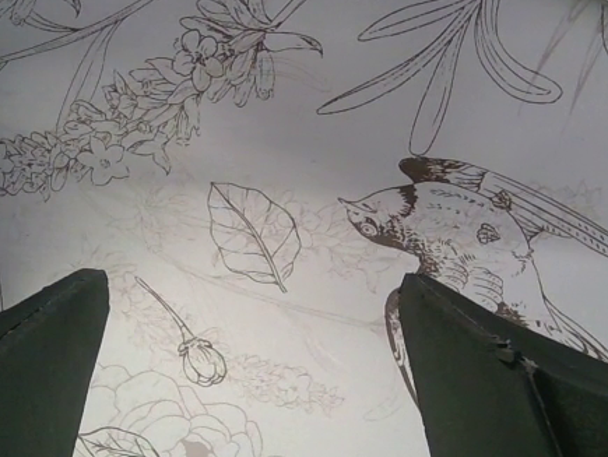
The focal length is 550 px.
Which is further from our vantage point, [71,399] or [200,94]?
[200,94]

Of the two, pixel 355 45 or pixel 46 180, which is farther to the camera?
pixel 46 180

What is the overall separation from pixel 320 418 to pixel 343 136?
0.114 meters

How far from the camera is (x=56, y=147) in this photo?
21.9cm

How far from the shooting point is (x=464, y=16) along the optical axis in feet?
0.621

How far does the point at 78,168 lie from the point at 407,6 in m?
0.142

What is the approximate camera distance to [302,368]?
222mm

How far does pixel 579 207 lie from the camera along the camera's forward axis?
0.196 metres

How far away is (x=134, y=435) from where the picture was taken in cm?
24.0

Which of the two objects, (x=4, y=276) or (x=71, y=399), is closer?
(x=71, y=399)

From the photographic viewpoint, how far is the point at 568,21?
185mm

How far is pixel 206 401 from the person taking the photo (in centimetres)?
23.2

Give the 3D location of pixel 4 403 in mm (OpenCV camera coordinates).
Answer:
(-50, 29, 87)

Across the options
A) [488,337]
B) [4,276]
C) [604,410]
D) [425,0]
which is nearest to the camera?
[604,410]

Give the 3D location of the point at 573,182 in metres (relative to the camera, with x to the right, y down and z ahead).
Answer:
(0.092, -0.016, 0.195)

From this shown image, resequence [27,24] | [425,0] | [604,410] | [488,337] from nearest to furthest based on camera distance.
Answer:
[604,410] → [488,337] → [425,0] → [27,24]

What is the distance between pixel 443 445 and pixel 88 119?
0.176 m

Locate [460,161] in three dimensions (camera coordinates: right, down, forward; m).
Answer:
(0.055, -0.024, 0.199)

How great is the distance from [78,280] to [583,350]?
0.576 ft

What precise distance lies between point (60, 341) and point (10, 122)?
0.148 metres

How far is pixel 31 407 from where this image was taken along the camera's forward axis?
97 millimetres

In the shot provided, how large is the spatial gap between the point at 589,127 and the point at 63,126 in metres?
0.196

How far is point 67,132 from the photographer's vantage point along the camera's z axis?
0.713 feet
